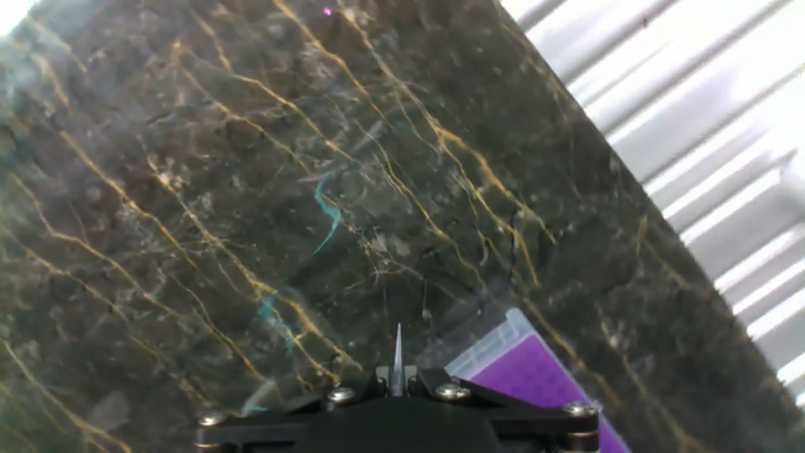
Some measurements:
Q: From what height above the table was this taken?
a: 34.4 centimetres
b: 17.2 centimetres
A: a: 34.4 centimetres
